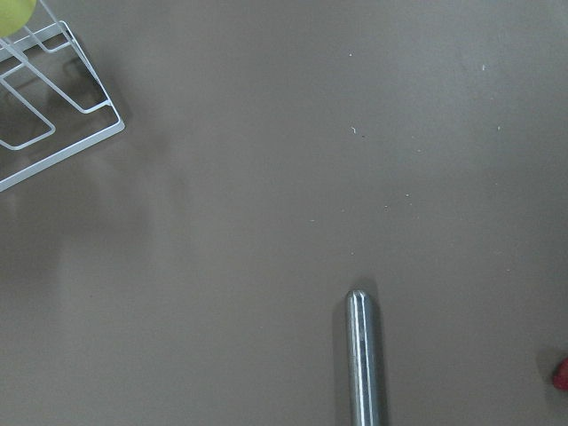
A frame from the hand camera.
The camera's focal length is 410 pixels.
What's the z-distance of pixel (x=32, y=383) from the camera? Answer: Roughly 346 millimeters
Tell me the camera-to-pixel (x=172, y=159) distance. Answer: Roughly 398 millimeters
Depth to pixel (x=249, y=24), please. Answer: Roughly 436 millimeters
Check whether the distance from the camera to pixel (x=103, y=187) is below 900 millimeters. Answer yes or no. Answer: Yes
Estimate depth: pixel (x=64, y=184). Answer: Roughly 386 millimeters
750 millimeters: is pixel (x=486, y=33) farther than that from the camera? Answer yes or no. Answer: No
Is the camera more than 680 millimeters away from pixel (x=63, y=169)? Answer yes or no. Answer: No
